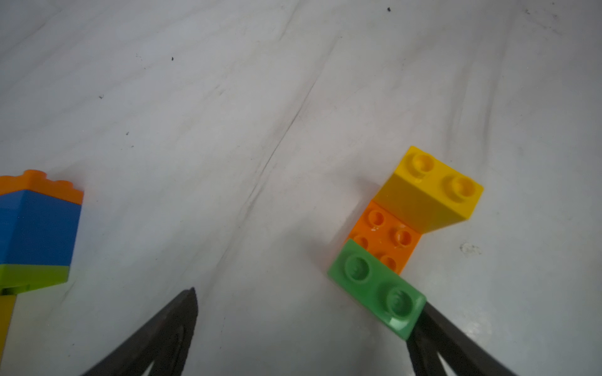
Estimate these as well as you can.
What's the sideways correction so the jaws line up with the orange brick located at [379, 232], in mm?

Right: 42 mm

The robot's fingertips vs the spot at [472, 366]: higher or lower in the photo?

Higher

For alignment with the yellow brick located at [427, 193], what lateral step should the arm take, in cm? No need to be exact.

Right: 5 cm

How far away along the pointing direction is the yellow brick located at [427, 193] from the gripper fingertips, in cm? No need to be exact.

Roughly 1 cm

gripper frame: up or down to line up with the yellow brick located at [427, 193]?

Up

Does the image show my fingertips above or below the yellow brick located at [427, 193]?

Below

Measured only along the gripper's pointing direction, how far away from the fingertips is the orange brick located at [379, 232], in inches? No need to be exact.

Roughly 1 in

